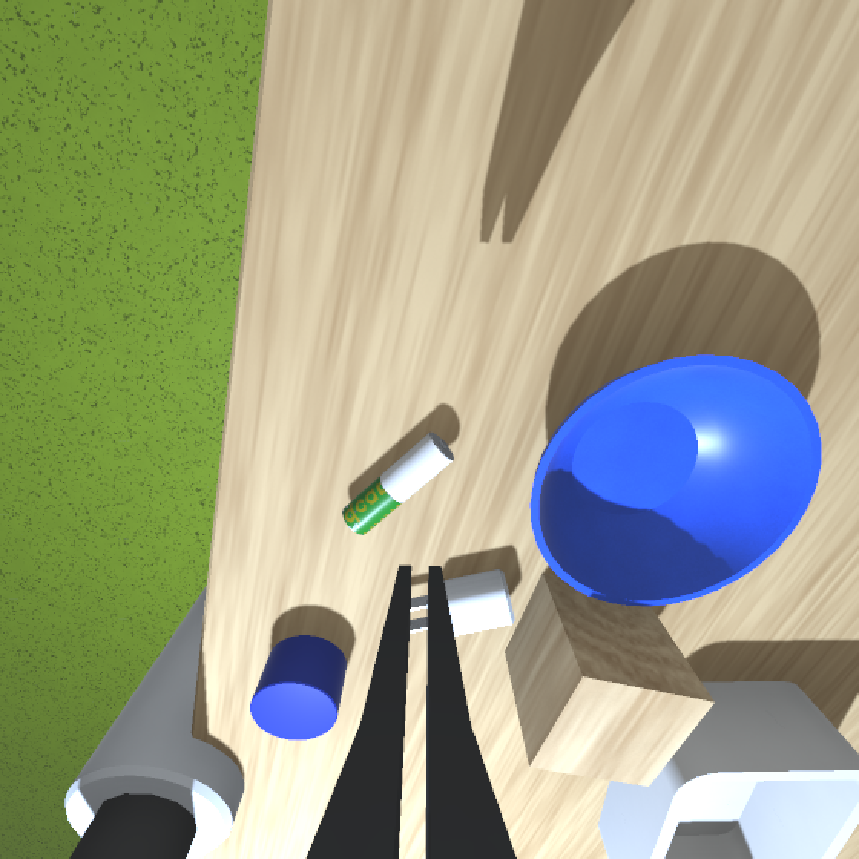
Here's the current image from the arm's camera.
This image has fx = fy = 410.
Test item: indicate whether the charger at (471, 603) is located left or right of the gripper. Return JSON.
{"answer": "right"}
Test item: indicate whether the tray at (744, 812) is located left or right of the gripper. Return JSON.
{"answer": "right"}
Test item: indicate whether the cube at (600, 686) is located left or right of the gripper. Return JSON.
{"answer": "right"}
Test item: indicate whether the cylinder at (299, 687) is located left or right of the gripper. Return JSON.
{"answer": "left"}
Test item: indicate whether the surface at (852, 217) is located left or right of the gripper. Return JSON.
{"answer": "right"}
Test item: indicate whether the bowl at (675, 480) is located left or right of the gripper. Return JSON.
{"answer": "right"}
